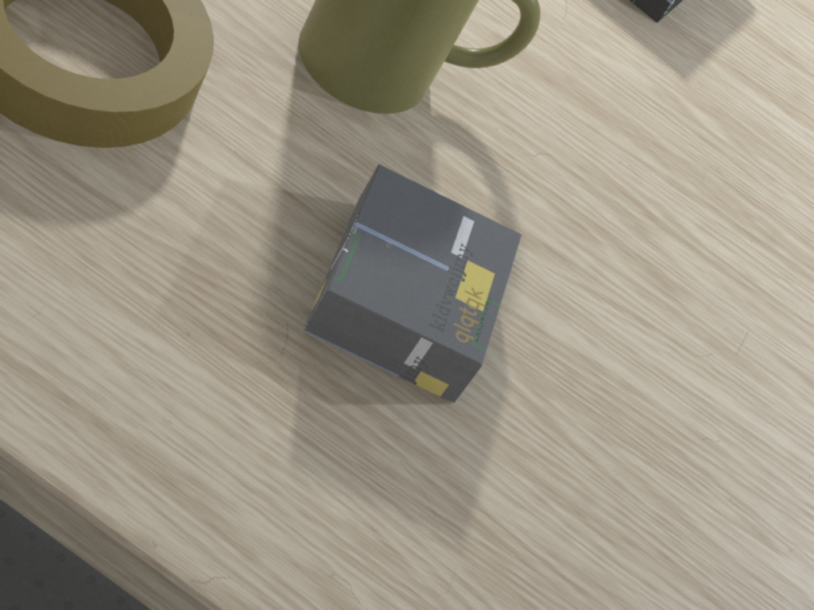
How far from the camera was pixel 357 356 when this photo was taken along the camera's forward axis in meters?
0.680

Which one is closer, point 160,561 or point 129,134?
point 160,561

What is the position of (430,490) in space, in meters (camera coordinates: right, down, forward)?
(0.010, 0.076, 0.655)

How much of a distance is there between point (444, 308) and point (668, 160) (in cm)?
21.8

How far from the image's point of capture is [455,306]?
677 millimetres

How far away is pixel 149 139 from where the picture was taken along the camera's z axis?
0.707 meters

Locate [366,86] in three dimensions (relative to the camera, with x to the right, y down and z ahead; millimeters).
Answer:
(-19, -104, 759)

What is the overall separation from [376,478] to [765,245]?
0.935 feet

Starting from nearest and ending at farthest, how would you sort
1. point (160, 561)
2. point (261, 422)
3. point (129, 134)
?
1. point (160, 561)
2. point (261, 422)
3. point (129, 134)

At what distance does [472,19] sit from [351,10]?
0.126 metres

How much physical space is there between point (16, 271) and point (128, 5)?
0.166 metres

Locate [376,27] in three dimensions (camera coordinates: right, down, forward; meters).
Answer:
(-0.014, -0.127, 0.732)

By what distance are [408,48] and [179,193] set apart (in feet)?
0.425

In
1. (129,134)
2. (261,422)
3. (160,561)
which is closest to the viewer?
(160,561)

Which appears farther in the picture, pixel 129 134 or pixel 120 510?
pixel 129 134

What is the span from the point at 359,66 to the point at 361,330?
0.487 feet

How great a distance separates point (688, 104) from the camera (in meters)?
0.871

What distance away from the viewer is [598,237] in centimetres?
78.2

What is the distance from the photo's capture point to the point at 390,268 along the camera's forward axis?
0.676 m

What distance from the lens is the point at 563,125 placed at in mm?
821

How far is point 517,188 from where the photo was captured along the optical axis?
78.1 cm

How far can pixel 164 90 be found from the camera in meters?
0.696

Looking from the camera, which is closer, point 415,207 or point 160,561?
point 160,561
